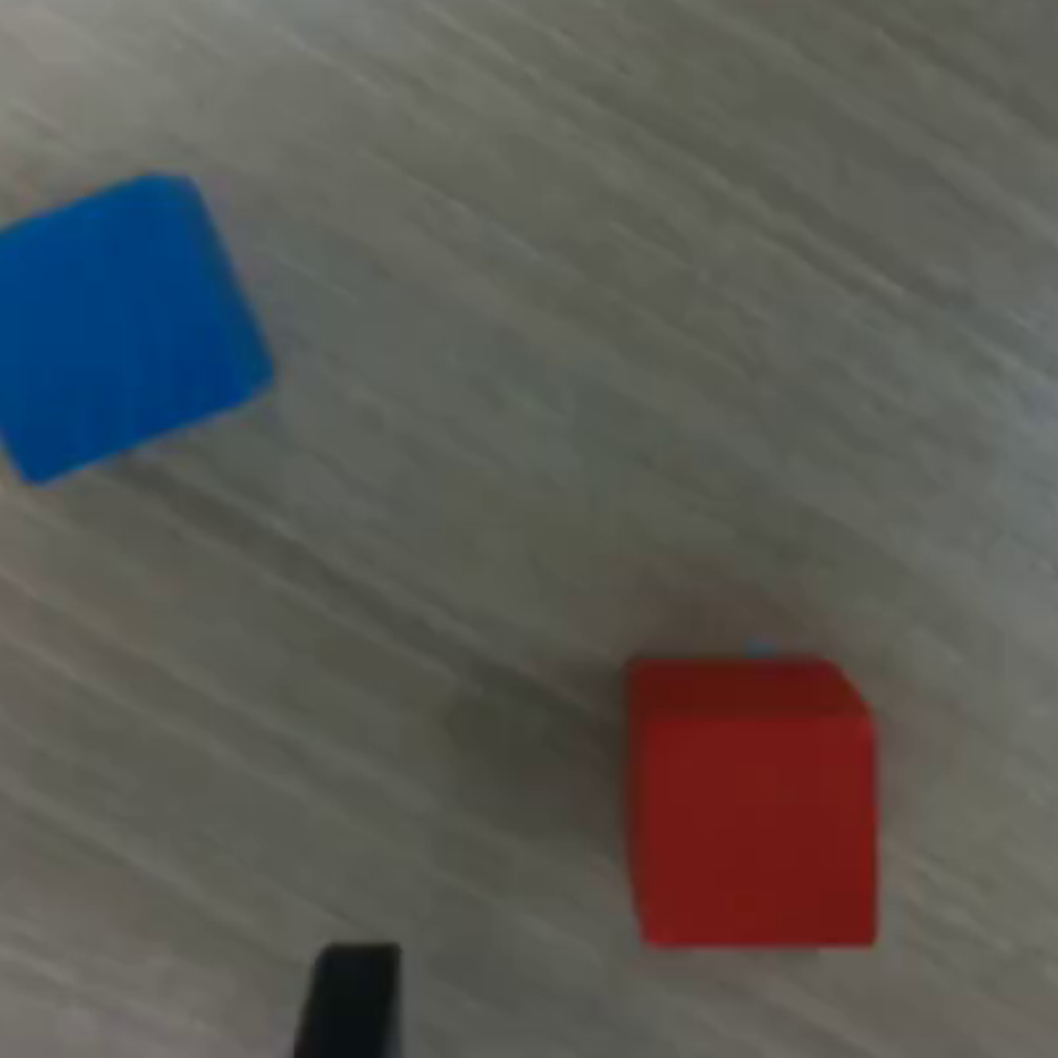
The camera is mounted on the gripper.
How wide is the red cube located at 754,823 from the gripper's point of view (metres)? 0.026 metres, roughly.
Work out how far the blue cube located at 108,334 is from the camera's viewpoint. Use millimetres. That's 163 millimetres.
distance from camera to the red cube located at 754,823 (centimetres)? Maybe 17.1 centimetres.
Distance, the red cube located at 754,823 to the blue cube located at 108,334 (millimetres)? approx 84 millimetres
